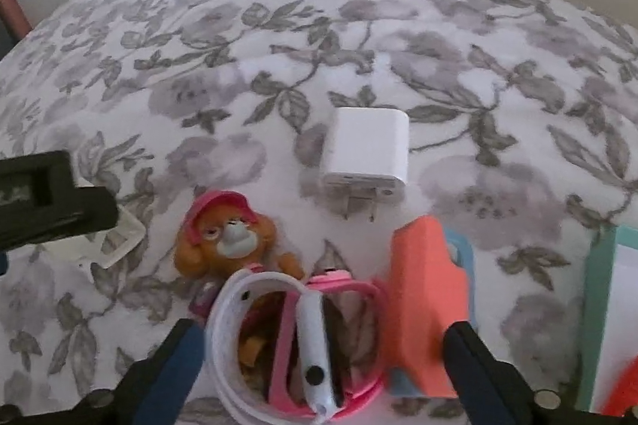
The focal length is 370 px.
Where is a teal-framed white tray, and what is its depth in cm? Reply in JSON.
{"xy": [607, 281], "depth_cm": 11.6}
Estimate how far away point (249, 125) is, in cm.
22.0
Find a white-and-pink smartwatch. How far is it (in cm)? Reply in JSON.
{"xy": [307, 353], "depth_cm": 10.6}
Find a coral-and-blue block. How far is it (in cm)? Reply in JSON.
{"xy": [424, 305], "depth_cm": 12.3}
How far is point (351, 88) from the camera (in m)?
0.223
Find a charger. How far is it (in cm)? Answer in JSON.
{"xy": [367, 152], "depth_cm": 16.6}
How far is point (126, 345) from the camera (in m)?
0.162
